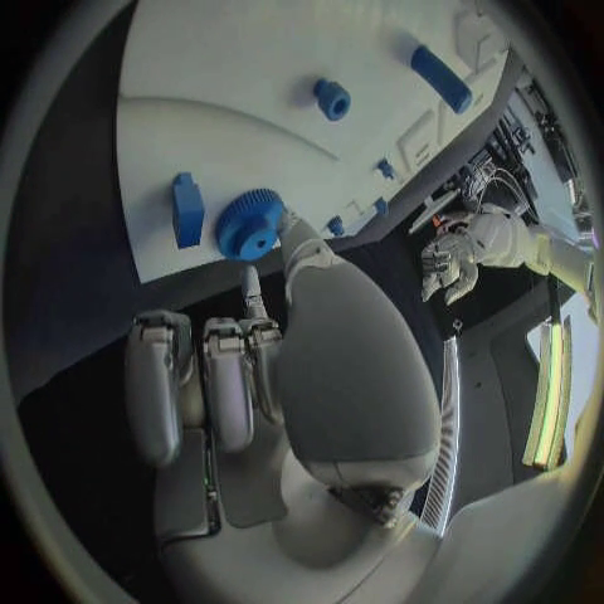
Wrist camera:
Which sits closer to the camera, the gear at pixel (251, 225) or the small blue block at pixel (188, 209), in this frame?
small blue block
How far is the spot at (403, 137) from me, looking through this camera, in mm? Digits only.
132
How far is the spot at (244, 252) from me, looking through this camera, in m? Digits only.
0.126
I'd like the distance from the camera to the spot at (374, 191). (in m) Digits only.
0.226
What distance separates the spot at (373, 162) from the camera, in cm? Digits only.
15.6
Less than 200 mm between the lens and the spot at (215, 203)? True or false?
true
